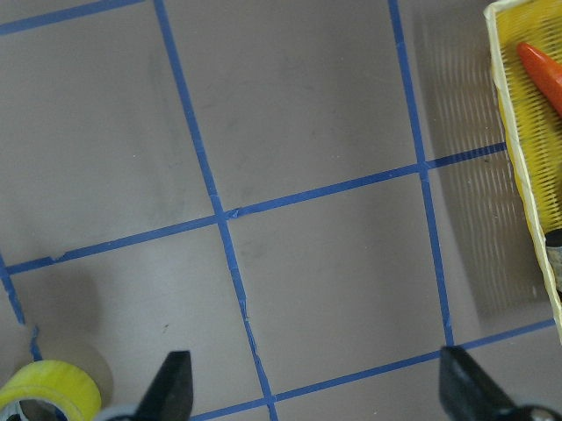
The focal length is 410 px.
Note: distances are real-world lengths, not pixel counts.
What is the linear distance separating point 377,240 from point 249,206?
0.155 meters

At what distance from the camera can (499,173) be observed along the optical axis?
478 mm

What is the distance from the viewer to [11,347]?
46.6 cm

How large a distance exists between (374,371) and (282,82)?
0.368 metres

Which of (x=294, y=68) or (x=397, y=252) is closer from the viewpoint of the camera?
(x=294, y=68)

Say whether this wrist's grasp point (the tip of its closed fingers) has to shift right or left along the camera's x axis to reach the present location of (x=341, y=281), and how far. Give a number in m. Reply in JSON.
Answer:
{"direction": "right", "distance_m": 0.058}

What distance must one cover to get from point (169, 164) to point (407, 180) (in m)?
0.267

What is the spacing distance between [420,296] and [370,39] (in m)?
0.304

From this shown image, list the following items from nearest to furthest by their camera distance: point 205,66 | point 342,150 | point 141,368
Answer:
point 205,66
point 342,150
point 141,368

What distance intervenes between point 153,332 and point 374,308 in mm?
265

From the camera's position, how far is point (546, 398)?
0.549 m

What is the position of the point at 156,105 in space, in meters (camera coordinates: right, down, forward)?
(-0.131, -0.110, 0.426)

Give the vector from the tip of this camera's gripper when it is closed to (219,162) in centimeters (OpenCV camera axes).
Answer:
(-8.1, -11.0, 28.4)

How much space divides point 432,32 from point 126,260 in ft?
1.369

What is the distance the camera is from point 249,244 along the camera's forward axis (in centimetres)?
46.6

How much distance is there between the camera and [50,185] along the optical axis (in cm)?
43.2

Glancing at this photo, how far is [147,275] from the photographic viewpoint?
46.2 cm

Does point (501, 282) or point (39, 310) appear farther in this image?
point (501, 282)

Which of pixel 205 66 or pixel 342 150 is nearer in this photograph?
pixel 205 66

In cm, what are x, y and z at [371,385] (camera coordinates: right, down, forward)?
(11.2, 22.3, 51.9)

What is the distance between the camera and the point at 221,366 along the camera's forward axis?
49.4 cm

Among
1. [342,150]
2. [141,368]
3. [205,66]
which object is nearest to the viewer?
[205,66]

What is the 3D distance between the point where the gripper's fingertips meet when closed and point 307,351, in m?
0.360

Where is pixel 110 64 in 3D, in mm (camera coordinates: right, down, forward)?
(-175, -148, 413)

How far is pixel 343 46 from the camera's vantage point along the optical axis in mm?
433

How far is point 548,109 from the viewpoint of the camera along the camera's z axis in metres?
0.460

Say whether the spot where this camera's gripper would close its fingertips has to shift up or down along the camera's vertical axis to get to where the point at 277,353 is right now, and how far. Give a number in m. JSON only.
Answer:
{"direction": "down", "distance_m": 0.117}
